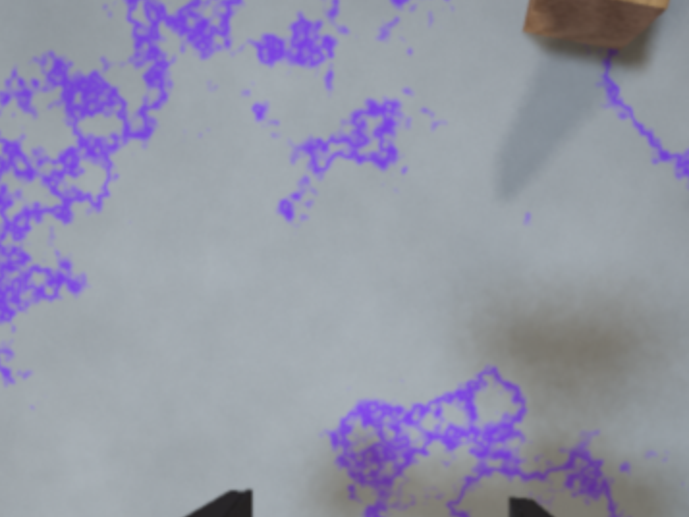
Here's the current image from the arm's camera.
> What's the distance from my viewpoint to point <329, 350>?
9.1in
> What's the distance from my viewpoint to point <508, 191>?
8.5in
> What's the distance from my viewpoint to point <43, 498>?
10.0in
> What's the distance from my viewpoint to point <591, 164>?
8.3in
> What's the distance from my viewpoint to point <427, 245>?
8.7in
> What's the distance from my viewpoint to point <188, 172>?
9.2in
